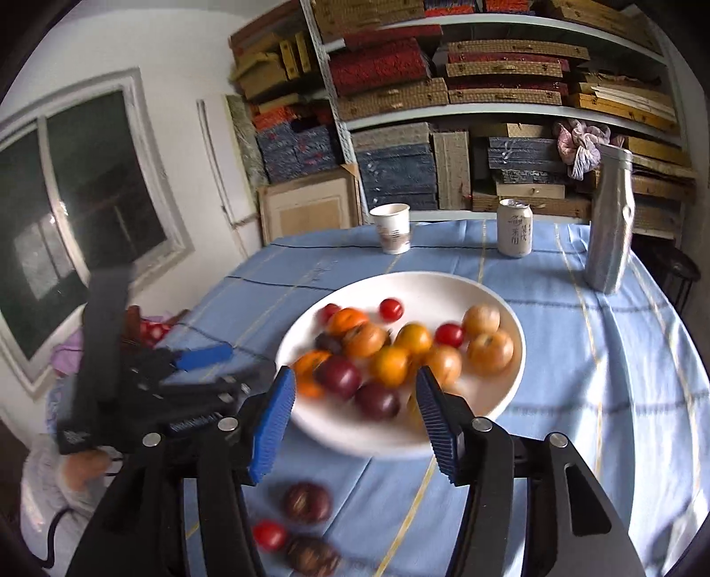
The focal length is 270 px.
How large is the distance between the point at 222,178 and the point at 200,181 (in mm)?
147

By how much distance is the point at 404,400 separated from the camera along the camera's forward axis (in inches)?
9.18

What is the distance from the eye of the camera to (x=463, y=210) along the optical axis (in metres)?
1.215

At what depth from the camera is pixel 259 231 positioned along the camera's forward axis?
1.629m

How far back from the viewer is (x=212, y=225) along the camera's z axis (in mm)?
1326

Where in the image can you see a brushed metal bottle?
[609,222]

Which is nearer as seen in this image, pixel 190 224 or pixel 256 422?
pixel 256 422

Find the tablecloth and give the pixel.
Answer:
(621, 400)

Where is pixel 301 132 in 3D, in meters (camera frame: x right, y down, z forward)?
(-0.331, -1.008, 1.369)

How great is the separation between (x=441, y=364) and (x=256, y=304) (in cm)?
35.7

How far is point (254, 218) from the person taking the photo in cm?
157.4

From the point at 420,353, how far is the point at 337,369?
7.5cm

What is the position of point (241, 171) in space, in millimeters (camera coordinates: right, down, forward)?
(-696, -795, 1408)

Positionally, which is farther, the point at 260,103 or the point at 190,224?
the point at 260,103

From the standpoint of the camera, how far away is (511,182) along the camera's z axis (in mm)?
1009

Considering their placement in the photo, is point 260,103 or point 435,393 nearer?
point 435,393

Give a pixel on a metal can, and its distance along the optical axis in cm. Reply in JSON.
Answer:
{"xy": [514, 227], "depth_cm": 37.6}

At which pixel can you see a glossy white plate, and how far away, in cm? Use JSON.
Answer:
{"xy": [497, 400], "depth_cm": 18.9}

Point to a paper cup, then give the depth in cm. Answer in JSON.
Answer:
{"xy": [392, 228], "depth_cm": 47.9}

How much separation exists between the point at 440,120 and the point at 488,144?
0.932 ft

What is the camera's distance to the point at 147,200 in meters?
1.029

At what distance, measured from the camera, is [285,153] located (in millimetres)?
1439
